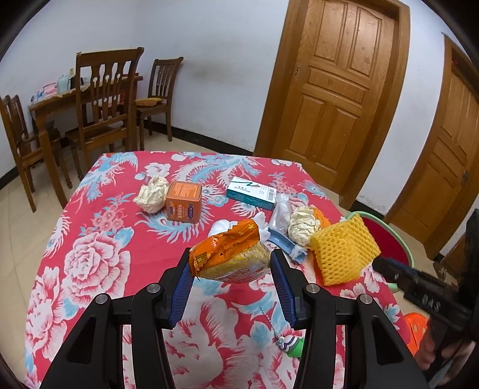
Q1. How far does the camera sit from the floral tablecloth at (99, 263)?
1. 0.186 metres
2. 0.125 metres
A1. 1. 0.186 metres

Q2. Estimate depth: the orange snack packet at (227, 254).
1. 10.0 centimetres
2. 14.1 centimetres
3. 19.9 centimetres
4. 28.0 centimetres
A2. 1. 10.0 centimetres

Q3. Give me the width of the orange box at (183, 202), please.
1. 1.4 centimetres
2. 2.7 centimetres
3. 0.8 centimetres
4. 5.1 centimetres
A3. 4. 5.1 centimetres

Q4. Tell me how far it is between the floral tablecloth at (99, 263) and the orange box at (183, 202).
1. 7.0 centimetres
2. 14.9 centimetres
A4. 2. 14.9 centimetres

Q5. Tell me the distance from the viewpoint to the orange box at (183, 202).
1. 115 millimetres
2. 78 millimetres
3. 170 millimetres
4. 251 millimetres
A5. 4. 251 millimetres

